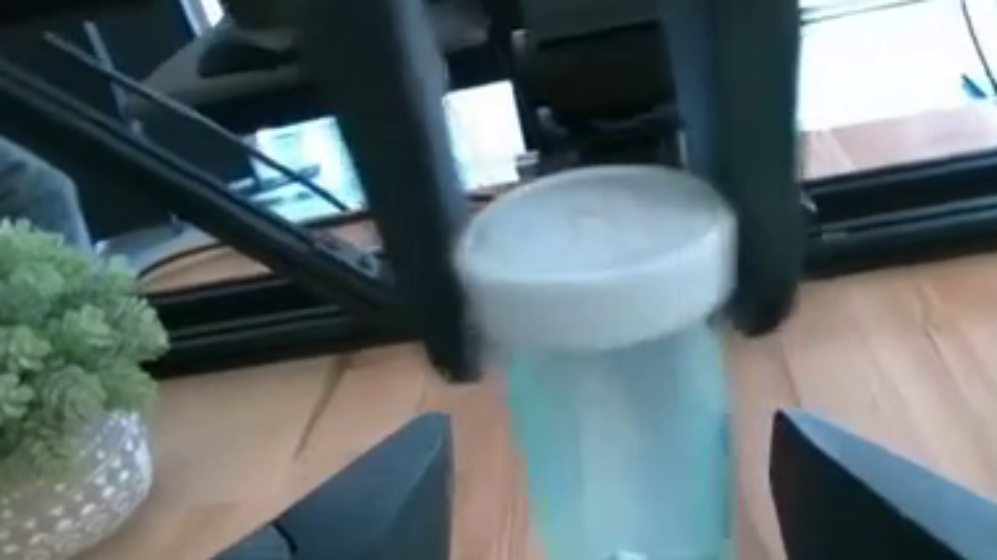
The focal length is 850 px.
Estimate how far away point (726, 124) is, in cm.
8.5
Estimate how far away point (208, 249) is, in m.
0.602
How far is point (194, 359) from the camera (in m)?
0.476
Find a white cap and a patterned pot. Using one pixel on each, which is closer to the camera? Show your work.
White cap: pixel (595, 260), depth ~ 7.5 cm
Patterned pot: pixel (9, 542), depth ~ 33.3 cm
Compare the depths: 7.5 < 33.3
Answer: white cap
